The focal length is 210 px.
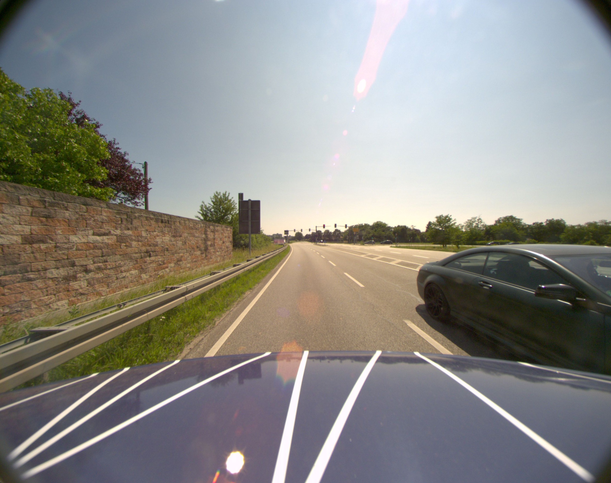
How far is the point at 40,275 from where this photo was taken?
369 cm

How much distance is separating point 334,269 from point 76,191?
1020 cm

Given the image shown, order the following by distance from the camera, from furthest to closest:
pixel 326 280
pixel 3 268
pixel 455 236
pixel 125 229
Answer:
pixel 455 236
pixel 326 280
pixel 125 229
pixel 3 268

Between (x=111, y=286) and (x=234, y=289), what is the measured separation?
297cm

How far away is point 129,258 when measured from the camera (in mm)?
5585

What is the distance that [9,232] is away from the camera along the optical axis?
3287mm

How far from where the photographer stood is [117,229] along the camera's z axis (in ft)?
17.2

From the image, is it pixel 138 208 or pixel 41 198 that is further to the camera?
pixel 138 208

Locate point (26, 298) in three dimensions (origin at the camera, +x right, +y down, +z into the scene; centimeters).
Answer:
(-458, 90, 350)

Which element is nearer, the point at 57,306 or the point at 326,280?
the point at 57,306

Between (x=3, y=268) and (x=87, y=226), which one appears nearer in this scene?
(x=3, y=268)

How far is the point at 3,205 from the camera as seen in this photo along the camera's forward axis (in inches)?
127

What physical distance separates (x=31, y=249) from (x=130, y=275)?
222 cm

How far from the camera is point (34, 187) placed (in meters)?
4.49

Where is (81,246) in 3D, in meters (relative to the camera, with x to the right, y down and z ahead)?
(-4.59, 0.04, 4.38)

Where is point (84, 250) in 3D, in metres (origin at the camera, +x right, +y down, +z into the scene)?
(-4.57, 0.14, 4.43)

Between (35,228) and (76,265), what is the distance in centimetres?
95

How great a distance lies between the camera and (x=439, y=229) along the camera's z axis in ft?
146

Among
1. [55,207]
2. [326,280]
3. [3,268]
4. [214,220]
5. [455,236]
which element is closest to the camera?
[3,268]

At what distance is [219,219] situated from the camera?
25.4m

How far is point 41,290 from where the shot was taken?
371 cm

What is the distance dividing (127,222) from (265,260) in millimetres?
7343

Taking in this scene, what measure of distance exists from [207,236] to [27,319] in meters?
7.13
